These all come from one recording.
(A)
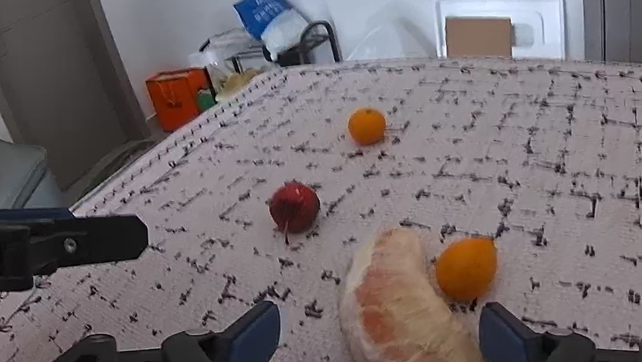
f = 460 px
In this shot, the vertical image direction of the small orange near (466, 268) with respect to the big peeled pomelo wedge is up.
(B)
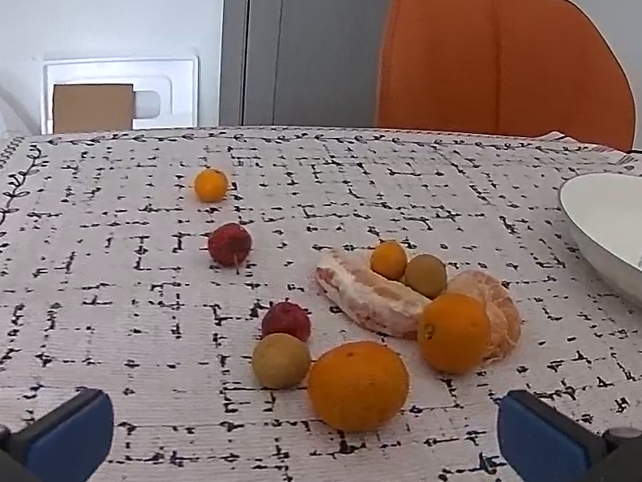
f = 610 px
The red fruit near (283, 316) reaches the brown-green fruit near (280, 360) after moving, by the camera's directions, 0.1 centimeters to the left, 1.7 centimeters down and 2.7 centimeters back.
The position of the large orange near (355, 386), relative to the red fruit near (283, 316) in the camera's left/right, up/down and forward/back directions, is 3.2 centimeters to the right, 2.4 centimeters down and 5.3 centimeters back.
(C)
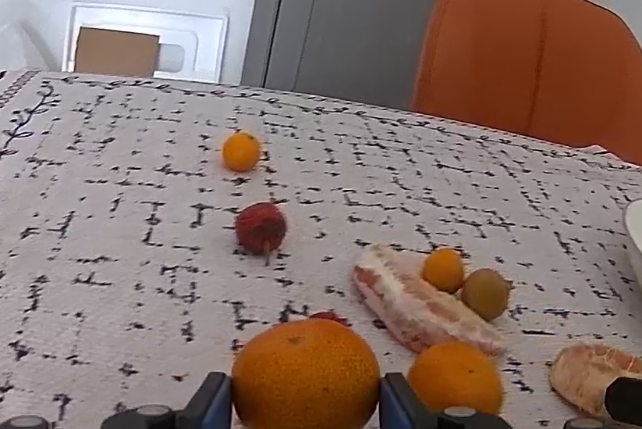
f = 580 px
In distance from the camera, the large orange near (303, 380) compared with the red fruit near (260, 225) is closer.
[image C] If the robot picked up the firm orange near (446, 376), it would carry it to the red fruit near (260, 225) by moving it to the left in the frame.
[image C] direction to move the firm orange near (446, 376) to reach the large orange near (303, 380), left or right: left
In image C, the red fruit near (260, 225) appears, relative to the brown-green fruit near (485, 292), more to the left.
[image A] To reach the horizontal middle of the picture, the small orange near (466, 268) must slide left.
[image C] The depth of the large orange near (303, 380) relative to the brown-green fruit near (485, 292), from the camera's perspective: closer.
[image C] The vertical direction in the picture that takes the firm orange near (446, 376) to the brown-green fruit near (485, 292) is up.
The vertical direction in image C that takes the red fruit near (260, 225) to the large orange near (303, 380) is down.
